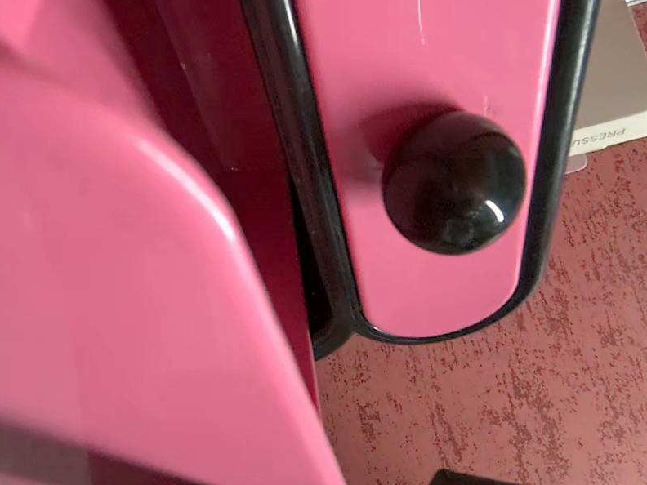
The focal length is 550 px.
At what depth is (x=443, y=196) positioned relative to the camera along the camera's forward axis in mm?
127

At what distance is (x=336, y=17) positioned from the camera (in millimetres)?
113

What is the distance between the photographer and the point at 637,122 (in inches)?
14.24

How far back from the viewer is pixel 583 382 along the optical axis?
694mm

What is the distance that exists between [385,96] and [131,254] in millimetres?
94

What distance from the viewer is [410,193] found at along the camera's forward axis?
13.1cm

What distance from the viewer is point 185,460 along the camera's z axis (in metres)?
0.074

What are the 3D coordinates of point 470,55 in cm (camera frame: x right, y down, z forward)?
(2.9, -3.7, 12.5)

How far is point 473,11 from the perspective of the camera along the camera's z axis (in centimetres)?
11.8

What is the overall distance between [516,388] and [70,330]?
705 mm

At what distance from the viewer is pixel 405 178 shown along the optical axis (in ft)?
0.429

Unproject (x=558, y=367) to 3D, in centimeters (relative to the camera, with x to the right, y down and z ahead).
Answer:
(25.8, 13.6, 69.8)

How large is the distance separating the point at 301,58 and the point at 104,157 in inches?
3.37

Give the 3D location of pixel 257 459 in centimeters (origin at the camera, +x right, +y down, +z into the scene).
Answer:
(-1.0, 2.8, 7.5)

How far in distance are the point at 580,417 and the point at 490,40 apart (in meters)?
0.655

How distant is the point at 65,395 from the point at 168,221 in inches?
1.13

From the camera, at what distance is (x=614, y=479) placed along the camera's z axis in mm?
677

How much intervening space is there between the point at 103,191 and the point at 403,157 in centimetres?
9.7
